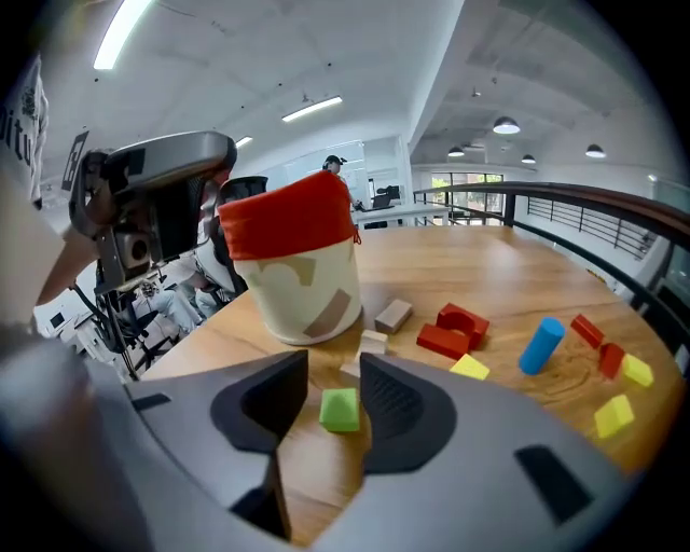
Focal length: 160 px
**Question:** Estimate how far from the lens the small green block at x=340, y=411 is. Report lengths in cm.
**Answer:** Roughly 10.6 cm from the viewpoint.

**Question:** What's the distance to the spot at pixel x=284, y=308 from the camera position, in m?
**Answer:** About 0.192 m.

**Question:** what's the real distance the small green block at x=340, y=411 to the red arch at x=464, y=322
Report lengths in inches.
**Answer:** ~7.2 in

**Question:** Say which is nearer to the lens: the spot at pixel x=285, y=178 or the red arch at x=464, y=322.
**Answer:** The red arch at x=464, y=322.

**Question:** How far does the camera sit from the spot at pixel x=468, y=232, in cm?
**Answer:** The camera is 56.5 cm from the spot at pixel x=468, y=232.

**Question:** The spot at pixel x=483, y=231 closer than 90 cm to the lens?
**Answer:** yes

